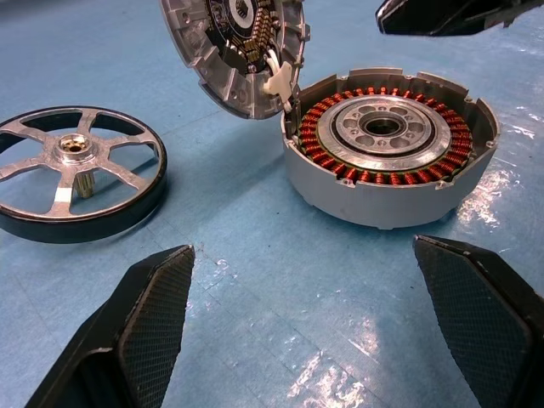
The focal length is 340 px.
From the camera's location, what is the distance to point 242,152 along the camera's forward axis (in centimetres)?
19.3

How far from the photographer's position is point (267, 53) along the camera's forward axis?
0.160 m

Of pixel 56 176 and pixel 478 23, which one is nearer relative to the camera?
pixel 478 23

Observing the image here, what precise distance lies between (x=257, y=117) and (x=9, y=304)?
13.5cm

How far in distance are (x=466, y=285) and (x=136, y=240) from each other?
0.448 ft

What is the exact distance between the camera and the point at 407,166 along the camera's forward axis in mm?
144

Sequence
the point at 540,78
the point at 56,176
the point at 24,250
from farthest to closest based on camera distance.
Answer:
the point at 540,78 → the point at 56,176 → the point at 24,250

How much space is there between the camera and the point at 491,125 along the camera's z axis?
6.02 inches

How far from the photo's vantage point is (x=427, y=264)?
0.099m

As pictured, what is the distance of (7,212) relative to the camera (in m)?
0.136

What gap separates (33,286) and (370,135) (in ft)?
0.547

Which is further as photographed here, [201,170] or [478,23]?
[201,170]

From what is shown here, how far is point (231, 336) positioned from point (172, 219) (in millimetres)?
66

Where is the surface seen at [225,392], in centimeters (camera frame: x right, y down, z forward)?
(-1.6, 6.5, 11.7)

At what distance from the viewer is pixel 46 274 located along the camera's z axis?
148mm

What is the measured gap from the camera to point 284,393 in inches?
4.56

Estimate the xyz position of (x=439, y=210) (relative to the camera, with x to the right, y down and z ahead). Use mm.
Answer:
(71, 2, 142)

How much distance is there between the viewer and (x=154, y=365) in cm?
7.3

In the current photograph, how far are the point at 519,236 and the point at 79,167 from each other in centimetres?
20.3

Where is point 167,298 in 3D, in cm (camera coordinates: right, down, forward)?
(-2.6, 2.3, 8.3)

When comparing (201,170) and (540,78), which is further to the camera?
(540,78)

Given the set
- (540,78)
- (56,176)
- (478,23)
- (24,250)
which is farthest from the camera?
(540,78)
